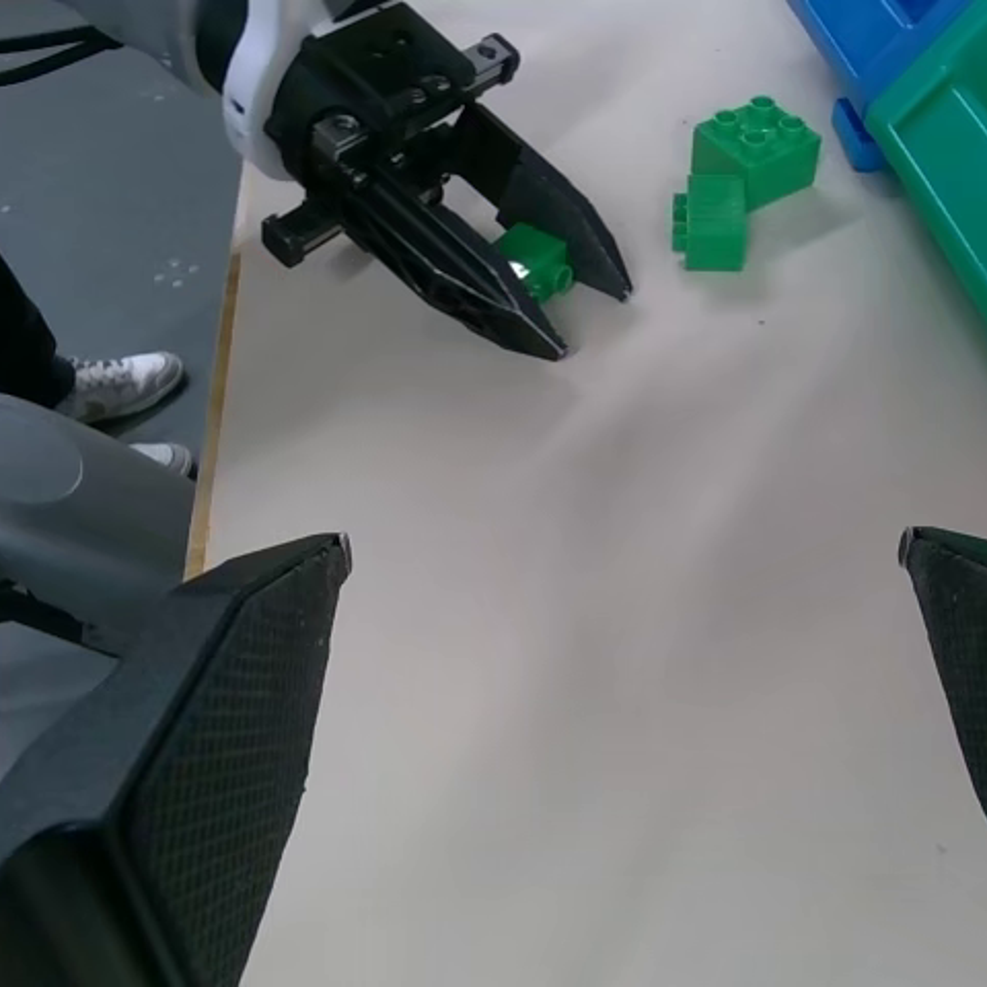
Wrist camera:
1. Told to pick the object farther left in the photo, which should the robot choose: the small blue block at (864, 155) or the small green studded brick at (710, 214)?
the small green studded brick
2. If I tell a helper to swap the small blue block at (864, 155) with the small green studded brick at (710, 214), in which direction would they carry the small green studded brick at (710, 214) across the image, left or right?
right
